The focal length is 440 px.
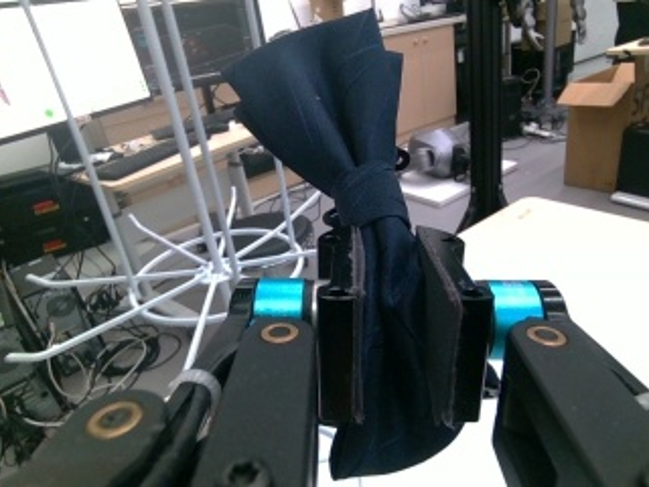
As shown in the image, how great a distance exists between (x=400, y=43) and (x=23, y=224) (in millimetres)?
2601

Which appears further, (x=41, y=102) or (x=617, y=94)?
(x=617, y=94)

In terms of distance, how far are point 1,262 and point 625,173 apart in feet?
10.309

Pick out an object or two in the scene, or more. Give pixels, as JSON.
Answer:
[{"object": "dark navy bow tie", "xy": [341, 130]}]

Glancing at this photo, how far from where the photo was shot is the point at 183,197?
185.1 centimetres

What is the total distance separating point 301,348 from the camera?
0.069 m

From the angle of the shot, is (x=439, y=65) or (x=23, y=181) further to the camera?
(x=439, y=65)

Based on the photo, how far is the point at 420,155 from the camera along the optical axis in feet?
8.287

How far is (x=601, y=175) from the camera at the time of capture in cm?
213.1

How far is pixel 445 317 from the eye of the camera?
8.2 centimetres

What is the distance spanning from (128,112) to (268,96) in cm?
245.8

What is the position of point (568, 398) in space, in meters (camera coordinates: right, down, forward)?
(0.032, 0.020, 0.056)

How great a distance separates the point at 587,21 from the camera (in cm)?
339.5

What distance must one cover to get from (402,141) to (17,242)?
2.536m

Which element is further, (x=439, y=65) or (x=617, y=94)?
(x=439, y=65)

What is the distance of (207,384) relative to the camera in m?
0.067

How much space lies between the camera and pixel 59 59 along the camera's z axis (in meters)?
1.416

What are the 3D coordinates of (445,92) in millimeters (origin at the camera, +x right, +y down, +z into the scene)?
(964, -1205, 3462)
